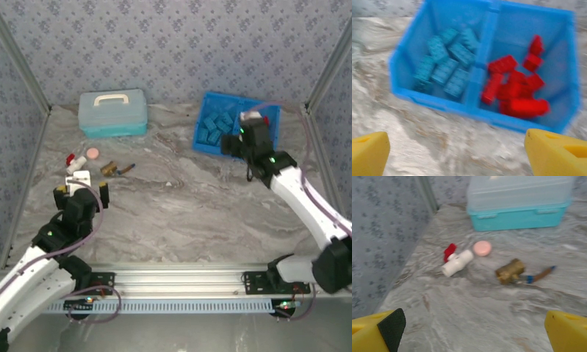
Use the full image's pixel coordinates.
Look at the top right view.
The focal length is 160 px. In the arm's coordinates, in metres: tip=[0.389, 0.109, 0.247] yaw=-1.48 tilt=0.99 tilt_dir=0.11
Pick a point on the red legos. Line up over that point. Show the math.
Red legos: pixel (514, 87)
Going straight down, the gripper lands at: (461, 162)
Error right in the picture ≈ 0.109 m
Error up in the picture ≈ 0.127 m
Picture right, in the arm's axes = (cos(yaw), sin(yaw)) = (cos(-1.48), sin(-1.48)) = (0.091, -0.996)
Picture up, in the arm's axes = (-sin(yaw), cos(yaw)) = (0.996, 0.091)
Move = error right × picture right + error up × picture up = 0.109 × (0.091, -0.996) + 0.127 × (0.996, 0.091) = (0.136, -0.097) m
Target = tip + move = (0.389, 0.109) + (0.136, -0.097) = (0.525, 0.012) m
Distance to move = √(0.136² + (-0.097)²) = 0.167 m
Lined up before moving (within 0.02 m)? 0.167 ≥ 0.02, so no
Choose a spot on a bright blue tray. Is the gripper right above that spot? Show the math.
Bright blue tray: pixel (429, 97)
Going straight down, the gripper lands at: (461, 162)
Error right in the picture ≈ -0.055 m
Error up in the picture ≈ 0.105 m
Picture right, in the arm's axes = (cos(yaw), sin(yaw)) = (cos(-1.48), sin(-1.48)) = (0.091, -0.996)
Picture up, in the arm's axes = (-sin(yaw), cos(yaw)) = (0.996, 0.091)
Move = error right × picture right + error up × picture up = -0.055 × (0.091, -0.996) + 0.105 × (0.996, 0.091) = (0.100, 0.064) m
Target = tip + move = (0.389, 0.109) + (0.100, 0.064) = (0.489, 0.173) m
Distance to move = √(0.100² + 0.064²) = 0.119 m
Lined up (within 0.02 m)? 0.119 ≥ 0.02, so no
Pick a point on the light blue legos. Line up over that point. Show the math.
Light blue legos: pixel (446, 62)
Going straight down, the gripper lands at: (461, 162)
Error right in the picture ≈ -0.027 m
Error up in the picture ≈ 0.205 m
Picture right, in the arm's axes = (cos(yaw), sin(yaw)) = (cos(-1.48), sin(-1.48)) = (0.091, -0.996)
Picture up, in the arm's axes = (-sin(yaw), cos(yaw)) = (0.996, 0.091)
Move = error right × picture right + error up × picture up = -0.027 × (0.091, -0.996) + 0.205 × (0.996, 0.091) = (0.202, 0.046) m
Target = tip + move = (0.389, 0.109) + (0.202, 0.046) = (0.591, 0.155) m
Distance to move = √(0.202² + 0.046²) = 0.207 m
Lined up before moving (within 0.02 m)? 0.207 ≥ 0.02, so no
